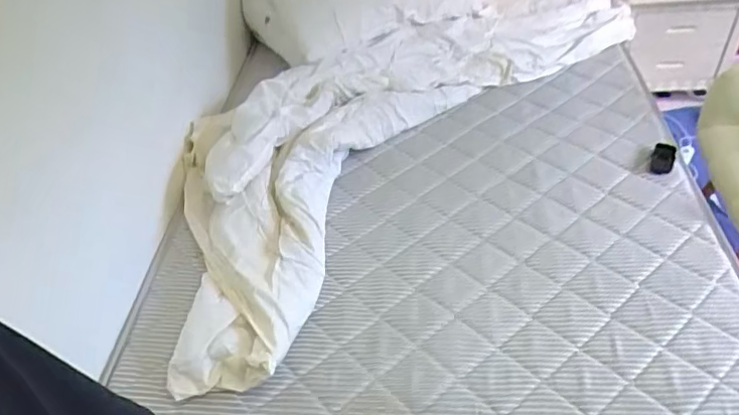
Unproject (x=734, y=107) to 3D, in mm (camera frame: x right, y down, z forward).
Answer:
(950, -261, 1466)

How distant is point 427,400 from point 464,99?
0.949 m

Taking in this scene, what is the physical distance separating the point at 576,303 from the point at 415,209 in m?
0.432

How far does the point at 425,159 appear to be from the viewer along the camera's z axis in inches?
59.55

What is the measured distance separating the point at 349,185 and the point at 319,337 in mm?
486

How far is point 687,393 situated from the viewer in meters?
0.972

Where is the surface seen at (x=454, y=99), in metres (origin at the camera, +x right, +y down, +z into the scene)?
(0.249, -0.316, 1.647)

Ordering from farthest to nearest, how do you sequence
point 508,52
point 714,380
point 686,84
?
point 686,84, point 508,52, point 714,380

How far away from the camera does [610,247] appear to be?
1.224 meters

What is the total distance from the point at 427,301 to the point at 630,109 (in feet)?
2.776

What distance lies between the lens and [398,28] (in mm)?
1675

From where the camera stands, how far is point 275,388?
105.3cm

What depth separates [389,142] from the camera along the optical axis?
1.542 m

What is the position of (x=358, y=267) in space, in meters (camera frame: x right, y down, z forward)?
(-0.024, 0.134, 1.263)

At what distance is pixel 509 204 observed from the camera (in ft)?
4.416

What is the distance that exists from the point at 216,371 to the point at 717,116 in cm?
141.3

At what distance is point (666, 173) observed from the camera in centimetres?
139.4

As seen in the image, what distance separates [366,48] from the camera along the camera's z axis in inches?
66.54

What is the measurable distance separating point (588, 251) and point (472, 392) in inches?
16.88

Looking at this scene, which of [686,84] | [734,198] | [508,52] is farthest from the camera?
[686,84]

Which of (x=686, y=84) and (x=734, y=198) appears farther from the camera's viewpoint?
(x=686, y=84)

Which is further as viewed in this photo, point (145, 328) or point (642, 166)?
point (642, 166)
